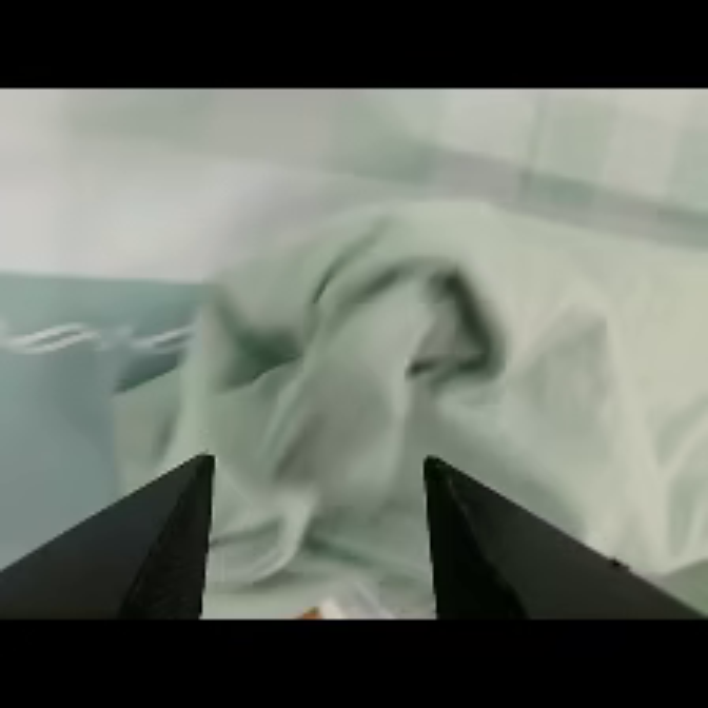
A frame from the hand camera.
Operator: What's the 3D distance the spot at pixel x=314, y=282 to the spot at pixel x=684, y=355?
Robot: Approximately 20.5 cm
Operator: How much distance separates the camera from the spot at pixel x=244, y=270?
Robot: Approximately 23.8 cm
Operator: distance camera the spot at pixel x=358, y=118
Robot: Approximately 23.7 cm
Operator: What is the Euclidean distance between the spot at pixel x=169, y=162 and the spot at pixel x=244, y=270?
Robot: Approximately 4.1 cm
